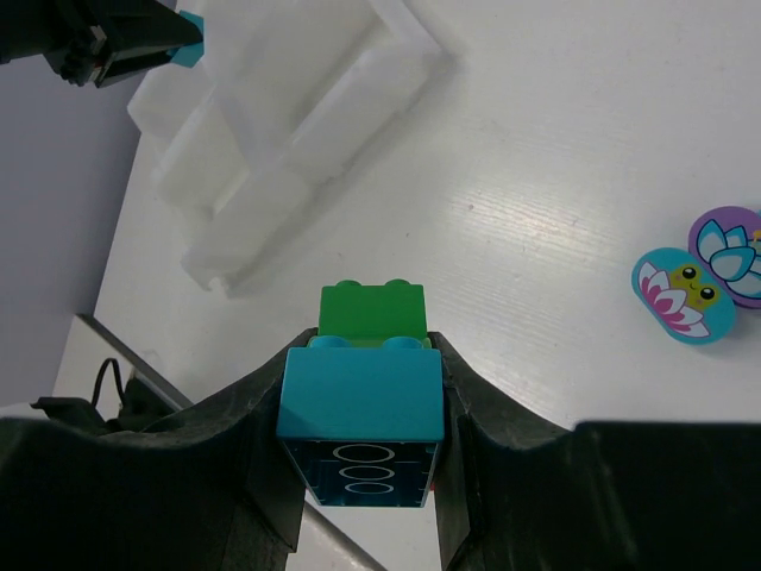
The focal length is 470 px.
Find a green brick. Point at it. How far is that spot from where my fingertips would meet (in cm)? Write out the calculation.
Where the fingertips would meet: pixel (372, 341), depth: about 14.9 cm
Green brick: pixel (360, 314), depth: about 13.8 cm
Ahead = object depth - fingertip depth = 13.8 - 14.9 = -1.1 cm
Right of the fingertips: about -0.3 cm
Down from the fingertips: about -0.9 cm
Total distance = sqrt(ahead^2 + right^2 + down^2) = sqrt((-1.1)^2 + (-0.3)^2 + (-0.9)^2) = 1.5 cm
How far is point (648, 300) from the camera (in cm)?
28.4
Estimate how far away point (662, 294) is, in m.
0.280
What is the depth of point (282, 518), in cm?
9.6
